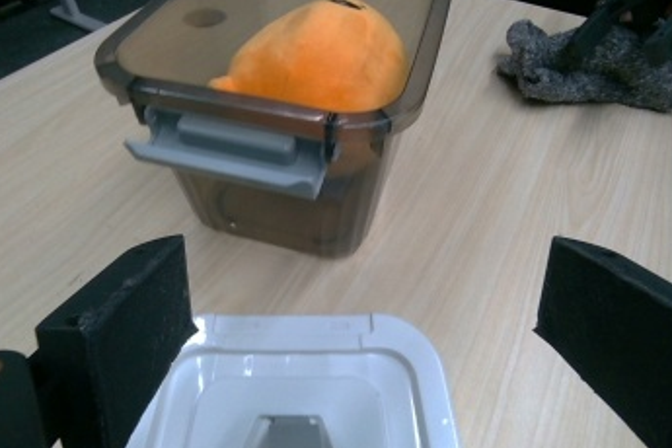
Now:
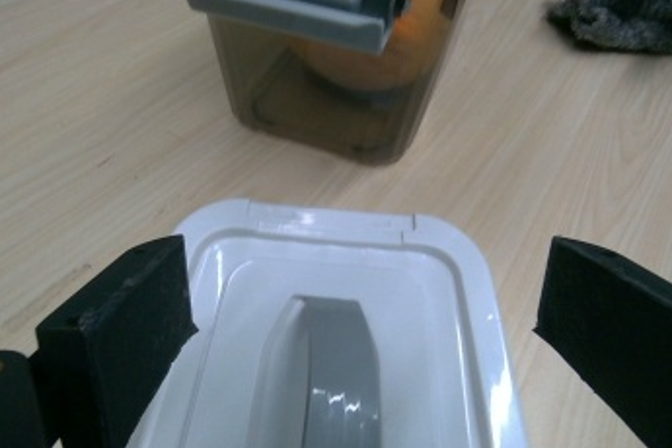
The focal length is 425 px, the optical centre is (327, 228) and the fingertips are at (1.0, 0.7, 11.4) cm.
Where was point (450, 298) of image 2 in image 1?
[408, 403]
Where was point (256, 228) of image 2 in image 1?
[221, 344]
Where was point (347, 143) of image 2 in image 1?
[307, 236]
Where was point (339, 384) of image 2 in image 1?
out of view
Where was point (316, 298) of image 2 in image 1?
[280, 417]
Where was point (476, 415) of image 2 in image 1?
out of view
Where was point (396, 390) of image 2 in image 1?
out of view
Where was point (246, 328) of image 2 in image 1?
out of view
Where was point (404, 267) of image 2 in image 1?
[362, 374]
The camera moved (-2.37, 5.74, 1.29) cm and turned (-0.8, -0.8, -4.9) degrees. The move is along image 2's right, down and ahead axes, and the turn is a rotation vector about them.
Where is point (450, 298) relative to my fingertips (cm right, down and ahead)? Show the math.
Match in image 1: (408, 403)
Lens distortion: small
Without the rotation = (408, 403) rotated by (0.8, 0.8, 4.9) degrees = (399, 403)
Parallax in y = 403 - 298 = 105 px
Pixels from centre = 403 - 228 = 175 px
Depth = (focal length * move down - pixels from centre * move ahead) / parallax = (425 * 5.74 - 175 * 1.29) / 105 = (2439.5 - 225.75) / 105 = 2213.75 / 105 = 21.1 cm
Right of the camera = (x - centre x) * depth / focal length = (450 - 327) * 21.1 / 425 = 6.1 cm
Down from the camera = (y - centre y) * depth / focal length = (298 - 228) * 21.1 / 425 = 3.5 cm
From the fingertips = (right, down, depth) - fingertips = (6.1, 3.5, 21.1) - (1.0, 0.7, 11.4) = (5.1, 2.8, 9.7) cm
Is that point where the fingertips would close? no
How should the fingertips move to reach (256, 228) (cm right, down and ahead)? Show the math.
Match in image 1: (221, 344)
Lens distortion: small
Without the rotation = (221, 344) rotated by (0.8, 0.8, 4.9) degrees = (218, 328)
Parallax in y = 328 - 228 = 100 px
Pixels from centre = 328 - 228 = 100 px
Depth = (focal length * move down - pixels from centre * move ahead) / parallax = (425 * 5.74 - 100 * 1.29) / 100 = (2439.5 - 129) / 100 = 2310.5 / 100 = 23.1 cm
Right of the camera = (x - centre x) * depth / focal length = (256 - 327) * 23.1 / 425 = -3.9 cm
Down from the camera = (y - centre y) * depth / focal length = (228 - 228) * 23.1 / 425 = 0.0 cm
From the fingertips = (right, down, depth) - fingertips = (-3.9, 0.0, 23.1) - (1.0, 0.7, 11.4) = (-4.9, -0.7, 11.7) cm
Is that point where the fingertips would close? no
